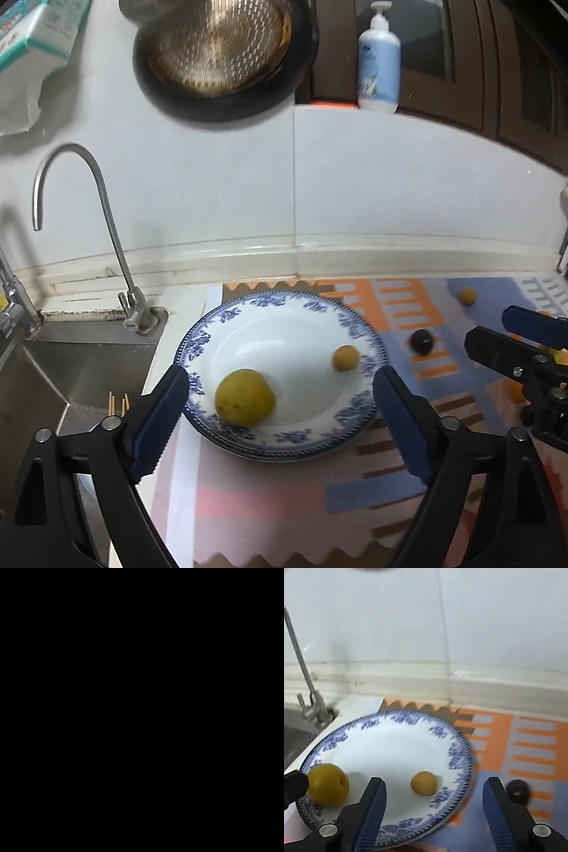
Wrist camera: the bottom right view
From the lens, the large yellow fruit at 327,785 is about 0.23 m away.
Measured across, the small tan fruit at 424,783 comes to 0.03 m.
